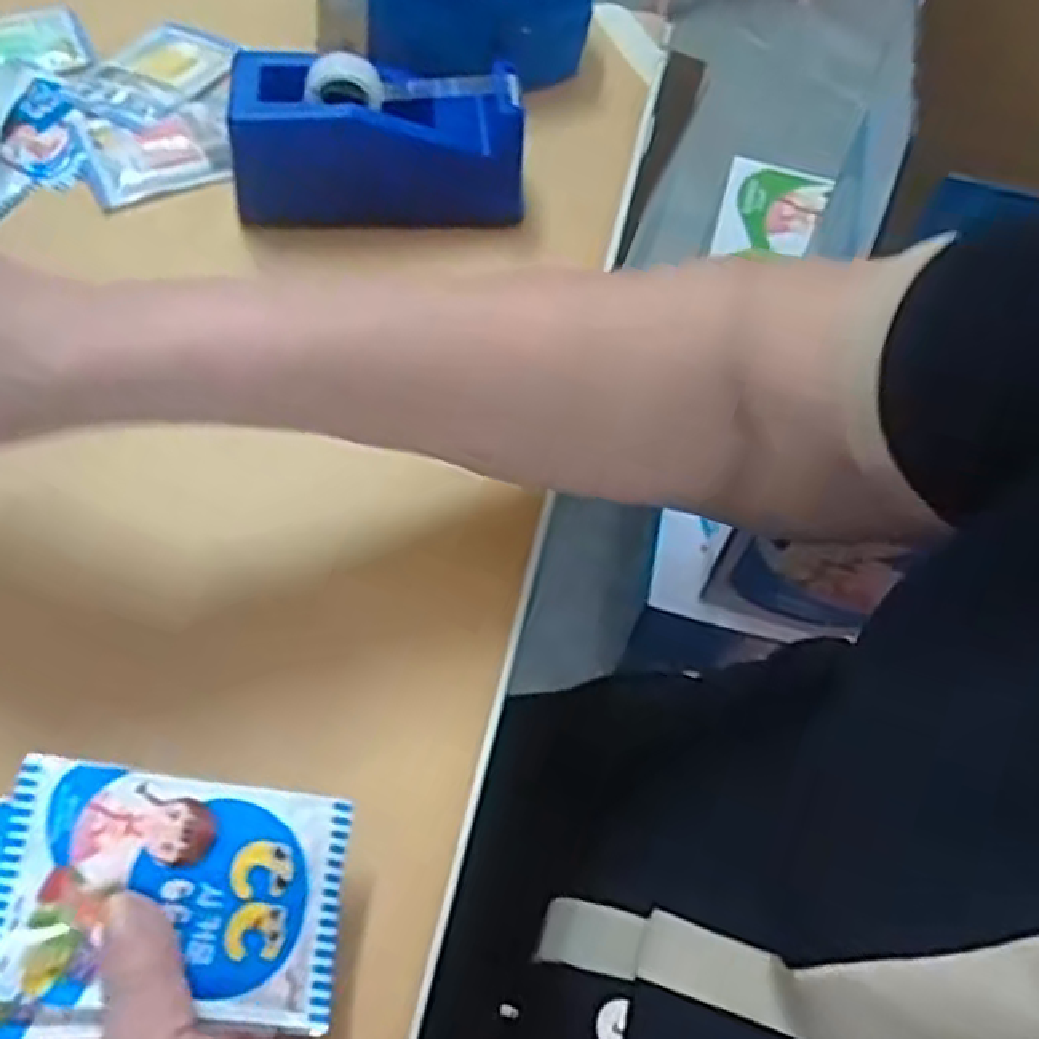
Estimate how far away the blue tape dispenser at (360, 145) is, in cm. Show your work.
Edges: (229, 137), (525, 137)
Actual size ≈ 15.2 cm
Size in pixels = 525 - 229 = 296 px
Focal length ≈ 1020 px
Depth = focal length · actual size / size in pixels = 1020 · 15.2 / 296 = 52.4 cm
